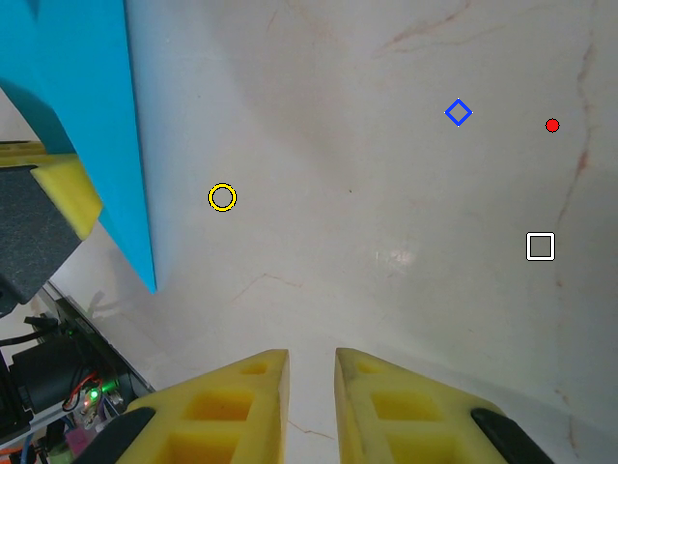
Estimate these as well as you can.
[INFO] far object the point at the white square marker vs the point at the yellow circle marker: the point at the yellow circle marker
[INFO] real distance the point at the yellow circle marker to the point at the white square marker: 4 inches
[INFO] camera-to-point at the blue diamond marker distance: 3 inches
